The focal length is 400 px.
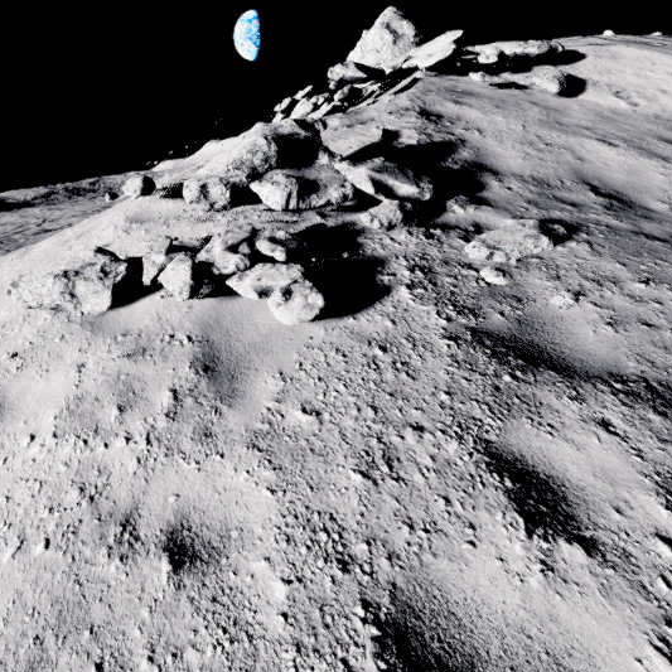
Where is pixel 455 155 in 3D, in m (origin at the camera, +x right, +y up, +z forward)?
(1.93, 2.94, 6.67)

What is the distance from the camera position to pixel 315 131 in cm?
522

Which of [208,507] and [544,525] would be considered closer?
[544,525]

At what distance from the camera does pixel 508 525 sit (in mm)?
2266

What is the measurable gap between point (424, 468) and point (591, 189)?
5393 mm

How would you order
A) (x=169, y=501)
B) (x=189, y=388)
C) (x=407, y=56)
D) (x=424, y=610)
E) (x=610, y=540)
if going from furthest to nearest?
(x=407, y=56)
(x=189, y=388)
(x=169, y=501)
(x=610, y=540)
(x=424, y=610)

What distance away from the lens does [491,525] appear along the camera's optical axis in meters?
2.27

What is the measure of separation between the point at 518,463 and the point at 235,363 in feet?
7.12

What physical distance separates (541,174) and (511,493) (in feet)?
18.0

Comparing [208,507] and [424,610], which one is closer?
[424,610]

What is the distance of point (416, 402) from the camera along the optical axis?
2.92m

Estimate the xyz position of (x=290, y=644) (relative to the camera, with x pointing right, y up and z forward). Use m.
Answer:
(-0.22, -1.44, 1.89)

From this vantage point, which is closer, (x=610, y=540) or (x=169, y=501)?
(x=610, y=540)

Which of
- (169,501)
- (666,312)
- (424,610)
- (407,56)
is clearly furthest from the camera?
(407,56)

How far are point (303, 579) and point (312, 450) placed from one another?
0.76 metres

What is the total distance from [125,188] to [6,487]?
15.2 feet

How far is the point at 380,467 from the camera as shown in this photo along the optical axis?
2555 mm

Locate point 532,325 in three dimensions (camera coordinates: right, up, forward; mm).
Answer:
(1637, 87, 3482)

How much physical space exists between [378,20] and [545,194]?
14885 millimetres

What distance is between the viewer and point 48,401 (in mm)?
3266

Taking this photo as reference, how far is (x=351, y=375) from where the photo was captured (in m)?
3.16

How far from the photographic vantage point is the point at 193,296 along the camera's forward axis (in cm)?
375

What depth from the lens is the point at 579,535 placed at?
2.22 m
